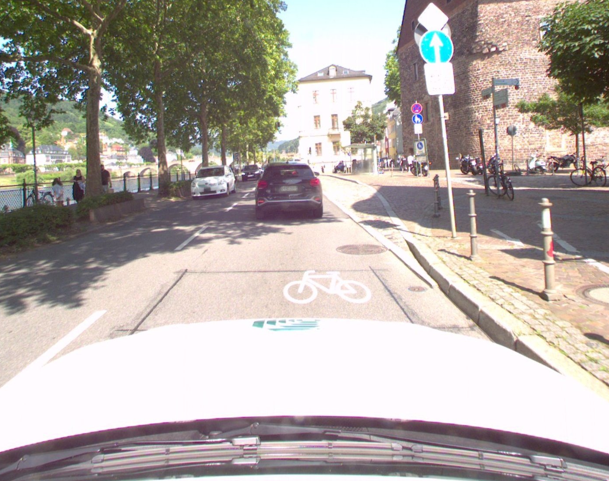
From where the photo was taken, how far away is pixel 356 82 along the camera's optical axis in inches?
2413

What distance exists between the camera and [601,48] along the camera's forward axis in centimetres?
1255

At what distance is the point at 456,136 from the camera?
38.3 metres

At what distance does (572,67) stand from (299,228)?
35.6 feet

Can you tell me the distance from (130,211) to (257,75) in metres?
16.2

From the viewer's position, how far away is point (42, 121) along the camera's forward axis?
1772 centimetres

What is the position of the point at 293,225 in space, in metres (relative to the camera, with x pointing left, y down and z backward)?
(0.28, -0.39, -10.20)

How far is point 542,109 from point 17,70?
94.4 feet

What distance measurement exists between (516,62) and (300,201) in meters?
31.0

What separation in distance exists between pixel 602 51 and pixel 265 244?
39.9 ft

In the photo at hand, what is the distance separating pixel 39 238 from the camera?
9.51m

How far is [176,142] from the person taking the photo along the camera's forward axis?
38.9 metres

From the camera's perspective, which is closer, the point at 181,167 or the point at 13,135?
the point at 13,135

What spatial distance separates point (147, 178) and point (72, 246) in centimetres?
2169

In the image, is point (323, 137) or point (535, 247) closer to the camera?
point (535, 247)

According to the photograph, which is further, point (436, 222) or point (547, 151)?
point (547, 151)

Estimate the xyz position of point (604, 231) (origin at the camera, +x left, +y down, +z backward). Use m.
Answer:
(-4.59, -0.18, -6.85)

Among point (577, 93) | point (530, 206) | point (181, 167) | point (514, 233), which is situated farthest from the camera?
point (181, 167)

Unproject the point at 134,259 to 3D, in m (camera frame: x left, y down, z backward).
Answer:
(2.83, 0.28, -7.05)

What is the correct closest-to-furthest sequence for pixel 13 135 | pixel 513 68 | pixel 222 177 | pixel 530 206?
1. pixel 530 206
2. pixel 13 135
3. pixel 222 177
4. pixel 513 68

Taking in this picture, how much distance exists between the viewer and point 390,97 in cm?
7149

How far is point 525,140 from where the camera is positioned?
33.8 m

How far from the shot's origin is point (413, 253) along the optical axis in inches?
265
